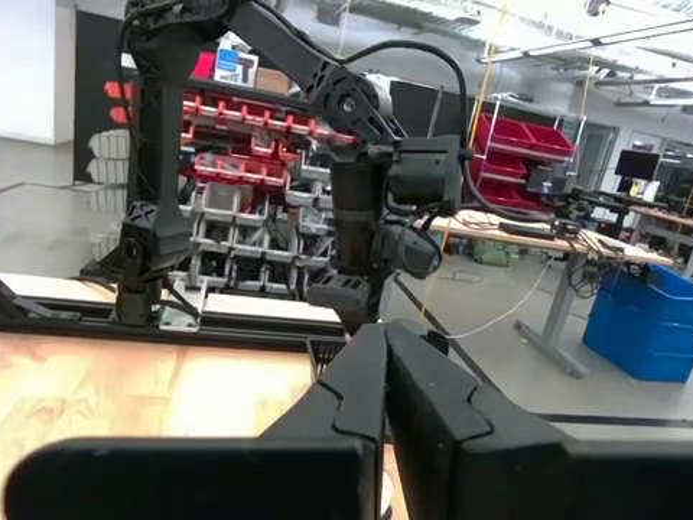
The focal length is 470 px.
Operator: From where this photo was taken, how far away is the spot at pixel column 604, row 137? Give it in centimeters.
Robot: Approximately 527 cm
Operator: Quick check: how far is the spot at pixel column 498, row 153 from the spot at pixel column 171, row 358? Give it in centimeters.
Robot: Approximately 484 cm
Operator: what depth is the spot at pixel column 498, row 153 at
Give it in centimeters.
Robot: Approximately 490 cm
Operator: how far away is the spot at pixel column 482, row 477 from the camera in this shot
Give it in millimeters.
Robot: Approximately 51 mm
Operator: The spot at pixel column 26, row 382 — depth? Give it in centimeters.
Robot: Approximately 49 cm
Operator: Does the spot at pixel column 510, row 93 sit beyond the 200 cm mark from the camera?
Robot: Yes
